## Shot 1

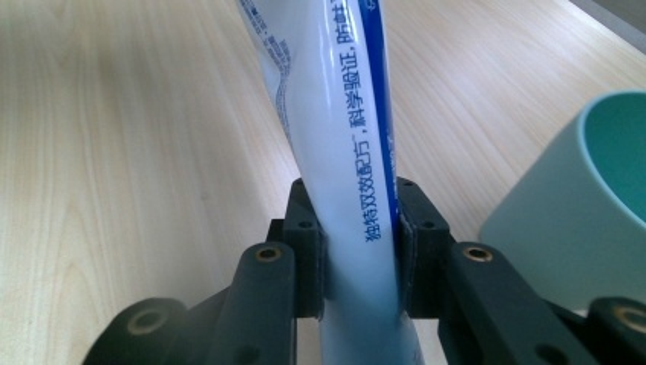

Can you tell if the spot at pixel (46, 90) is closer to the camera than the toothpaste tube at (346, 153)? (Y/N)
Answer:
N
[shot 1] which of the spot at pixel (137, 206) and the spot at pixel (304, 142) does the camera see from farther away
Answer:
spot at pixel (137, 206)
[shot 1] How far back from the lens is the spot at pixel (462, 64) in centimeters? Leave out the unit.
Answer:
31.0
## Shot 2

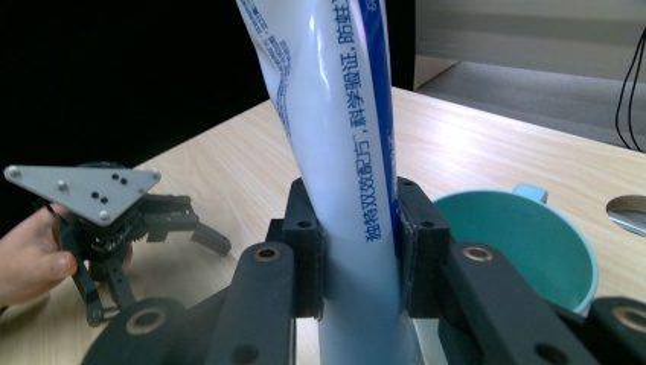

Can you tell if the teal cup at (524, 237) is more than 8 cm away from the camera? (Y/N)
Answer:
Y
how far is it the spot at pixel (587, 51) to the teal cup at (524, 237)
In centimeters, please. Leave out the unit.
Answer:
138.9
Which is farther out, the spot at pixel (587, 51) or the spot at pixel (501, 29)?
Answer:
spot at pixel (501, 29)
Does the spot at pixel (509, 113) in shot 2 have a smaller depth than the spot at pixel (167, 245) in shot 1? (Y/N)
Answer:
N
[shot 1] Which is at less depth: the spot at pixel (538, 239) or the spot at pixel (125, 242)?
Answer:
spot at pixel (538, 239)
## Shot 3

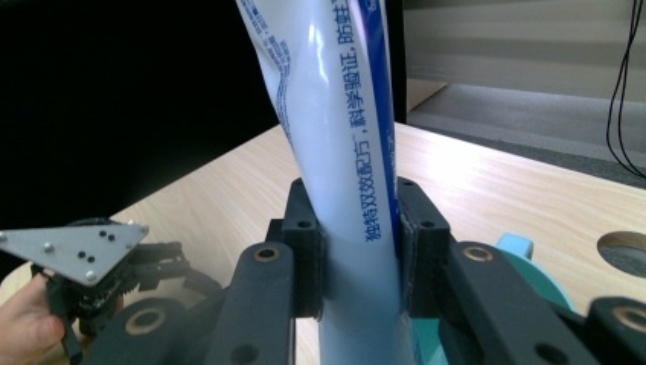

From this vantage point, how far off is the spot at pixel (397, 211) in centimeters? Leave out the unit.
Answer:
8.2
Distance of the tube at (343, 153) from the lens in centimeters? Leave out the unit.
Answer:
7.3
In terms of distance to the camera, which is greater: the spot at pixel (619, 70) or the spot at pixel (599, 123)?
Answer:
spot at pixel (599, 123)
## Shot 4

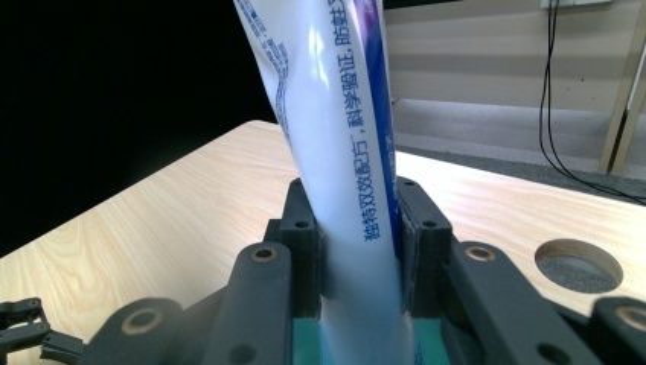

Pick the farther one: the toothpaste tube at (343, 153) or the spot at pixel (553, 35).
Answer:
spot at pixel (553, 35)
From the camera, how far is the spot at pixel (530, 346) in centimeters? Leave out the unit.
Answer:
4.7
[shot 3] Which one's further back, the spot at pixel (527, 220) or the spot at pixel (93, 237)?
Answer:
spot at pixel (527, 220)
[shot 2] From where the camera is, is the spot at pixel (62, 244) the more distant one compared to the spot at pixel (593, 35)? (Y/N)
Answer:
N
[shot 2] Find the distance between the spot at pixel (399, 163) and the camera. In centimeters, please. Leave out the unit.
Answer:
39.7
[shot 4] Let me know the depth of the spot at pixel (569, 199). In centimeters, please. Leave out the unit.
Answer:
28.4
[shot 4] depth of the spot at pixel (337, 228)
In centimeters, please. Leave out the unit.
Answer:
8.1
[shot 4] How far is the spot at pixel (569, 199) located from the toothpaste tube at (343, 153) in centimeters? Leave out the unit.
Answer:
29.7
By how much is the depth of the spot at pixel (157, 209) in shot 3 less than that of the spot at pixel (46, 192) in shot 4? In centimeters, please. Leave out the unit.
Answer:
20.7
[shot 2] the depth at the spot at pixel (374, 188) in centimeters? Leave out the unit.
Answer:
7.7
